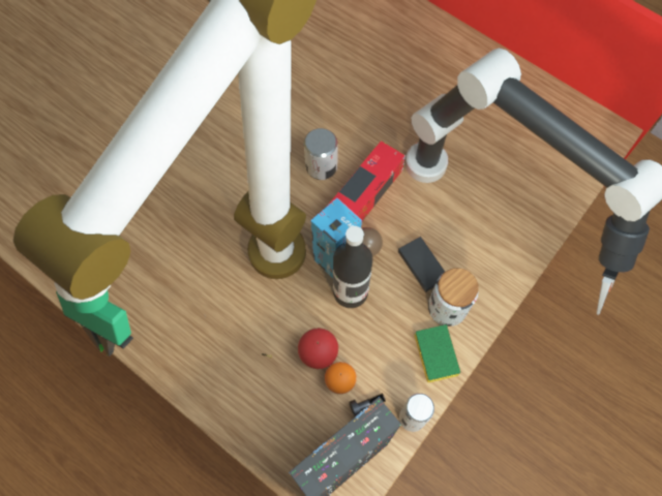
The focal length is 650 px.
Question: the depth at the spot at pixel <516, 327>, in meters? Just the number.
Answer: 1.99

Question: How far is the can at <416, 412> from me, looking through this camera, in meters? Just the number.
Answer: 1.16

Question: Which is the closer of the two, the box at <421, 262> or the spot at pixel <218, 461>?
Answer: box at <421, 262>

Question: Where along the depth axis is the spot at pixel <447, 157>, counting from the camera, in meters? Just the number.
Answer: 1.49

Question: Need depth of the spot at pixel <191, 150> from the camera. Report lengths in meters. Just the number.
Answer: 1.53

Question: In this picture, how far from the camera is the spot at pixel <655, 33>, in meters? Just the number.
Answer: 1.33

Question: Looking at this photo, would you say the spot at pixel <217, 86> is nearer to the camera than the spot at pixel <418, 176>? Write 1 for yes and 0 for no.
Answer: 1

